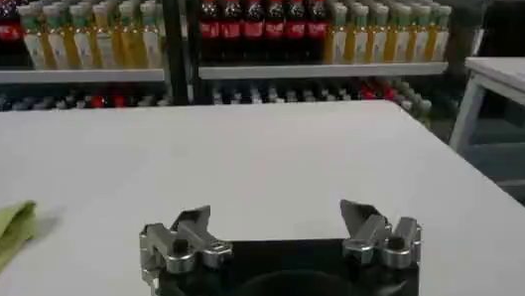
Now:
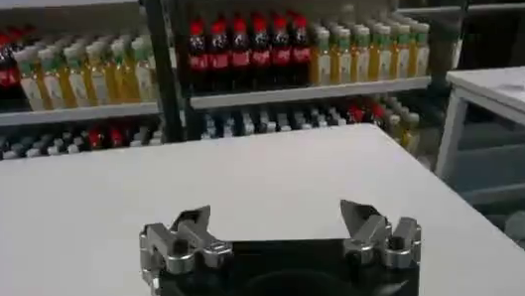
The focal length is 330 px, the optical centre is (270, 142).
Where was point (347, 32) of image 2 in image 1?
[365, 9]
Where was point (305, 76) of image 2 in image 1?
[318, 53]
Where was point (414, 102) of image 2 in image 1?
[427, 90]
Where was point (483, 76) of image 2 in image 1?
[506, 64]
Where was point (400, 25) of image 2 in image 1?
[421, 6]
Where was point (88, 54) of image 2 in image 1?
[95, 13]
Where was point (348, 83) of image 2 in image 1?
[362, 64]
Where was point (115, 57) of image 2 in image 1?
[123, 18]
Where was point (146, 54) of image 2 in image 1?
[155, 18]
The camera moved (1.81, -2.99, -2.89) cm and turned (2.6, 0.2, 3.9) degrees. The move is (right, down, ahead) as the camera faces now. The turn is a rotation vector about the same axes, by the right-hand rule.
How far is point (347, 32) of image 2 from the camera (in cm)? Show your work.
Same point in image 1: (365, 9)
Lens distortion: small
Corrected for the turn = (365, 9) rotated by (-2.6, -0.2, -3.9) degrees = (354, 20)
Parallax in y = 20 - 32 = -12 px
Pixels from centre = 20 - 142 = -122 px
Depth = (focal length * move down - pixels from centre * move ahead) / parallax = (330 * (-2.99) - (-122) * (-2.89)) / (-12) = (-986.7 - 352.58) / (-12) = -1339.28 / (-12) = 111.6 cm
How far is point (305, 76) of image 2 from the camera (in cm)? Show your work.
Same point in image 1: (318, 53)
Lens distortion: small
Corrected for the turn = (318, 53) rotated by (-2.6, -0.2, -3.9) degrees = (311, 66)
Parallax in y = 66 - 76 = -10 px
Pixels from centre = 66 - 142 = -76 px
Depth = (focal length * move down - pixels from centre * move ahead) / parallax = (330 * (-2.99) - (-76) * (-2.89)) / (-10) = (-986.7 - 219.64) / (-10) = -1206.34 / (-10) = 120.6 cm
